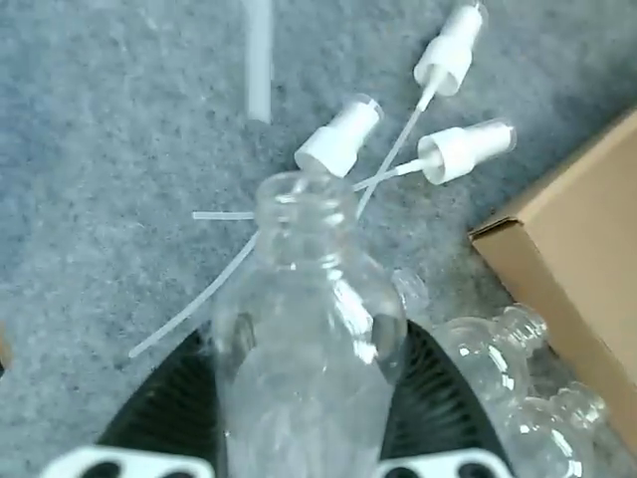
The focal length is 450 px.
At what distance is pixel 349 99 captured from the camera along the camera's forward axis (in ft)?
0.71

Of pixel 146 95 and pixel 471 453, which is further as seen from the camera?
pixel 146 95

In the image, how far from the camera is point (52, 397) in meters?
0.18

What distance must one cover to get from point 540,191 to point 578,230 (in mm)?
57

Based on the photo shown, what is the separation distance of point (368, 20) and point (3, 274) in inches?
7.86

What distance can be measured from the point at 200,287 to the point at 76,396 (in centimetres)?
6.3

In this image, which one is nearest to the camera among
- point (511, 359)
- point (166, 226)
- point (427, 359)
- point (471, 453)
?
point (471, 453)

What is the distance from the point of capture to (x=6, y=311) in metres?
0.18

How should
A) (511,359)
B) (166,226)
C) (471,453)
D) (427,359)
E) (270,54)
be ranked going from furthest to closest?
(270,54), (166,226), (511,359), (427,359), (471,453)

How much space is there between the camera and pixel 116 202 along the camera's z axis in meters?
0.19

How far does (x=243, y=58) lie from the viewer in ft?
0.70

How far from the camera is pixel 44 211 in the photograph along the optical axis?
18.8 centimetres

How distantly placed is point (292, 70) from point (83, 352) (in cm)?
15.3

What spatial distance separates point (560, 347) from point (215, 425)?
0.557ft

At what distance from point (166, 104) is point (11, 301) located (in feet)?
0.34

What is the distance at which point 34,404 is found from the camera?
0.575 feet

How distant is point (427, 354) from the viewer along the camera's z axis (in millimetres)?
108

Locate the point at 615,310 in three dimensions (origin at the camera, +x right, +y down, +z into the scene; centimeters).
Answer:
(13.5, 3.3, 21.3)

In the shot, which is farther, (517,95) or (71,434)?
(517,95)

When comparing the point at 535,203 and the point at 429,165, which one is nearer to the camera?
the point at 535,203

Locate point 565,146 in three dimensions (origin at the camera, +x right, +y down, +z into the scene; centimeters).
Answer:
(11.8, -4.7, 22.7)

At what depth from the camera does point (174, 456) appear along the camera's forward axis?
0.08m

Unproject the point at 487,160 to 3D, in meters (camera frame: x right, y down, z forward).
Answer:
(0.077, -0.038, 0.220)
